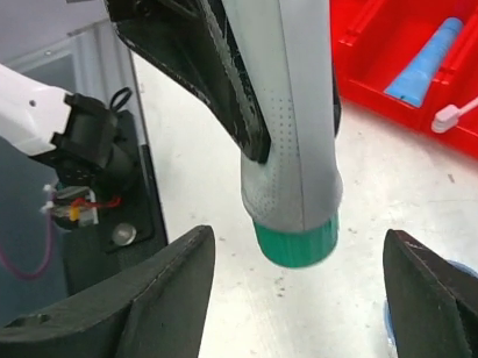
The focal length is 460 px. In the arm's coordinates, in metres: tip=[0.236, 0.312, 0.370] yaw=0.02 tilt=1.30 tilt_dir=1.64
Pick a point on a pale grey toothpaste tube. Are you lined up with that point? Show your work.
Pale grey toothpaste tube: pixel (279, 57)
Going straight down, the gripper lands at: (296, 239)
Gap right in the image ≈ 0.008 m (measured in the arm's xy plane; from this camera angle, the point appears left of the landing spot)
Gap up in the image ≈ 0.018 m
Image right, in the arm's axes = (cos(yaw), sin(yaw)) = (cos(0.02), sin(0.02)) = (1.000, 0.020)
Image up, in the arm's axes = (-sin(yaw), cos(yaw)) = (-0.020, 1.000)
Move = gap right * image right + gap up * image up = 0.008 * (1.000, 0.020) + 0.018 * (-0.020, 1.000) = (0.008, 0.018) m
New position = tip + move = (0.236, 0.312) + (0.008, 0.018) = (0.244, 0.330) m
Distance to move = sqrt(0.008^2 + 0.018^2) = 0.01970 m
Lined up (within 0.02 m)? 0.01970 < 0.02, so yes
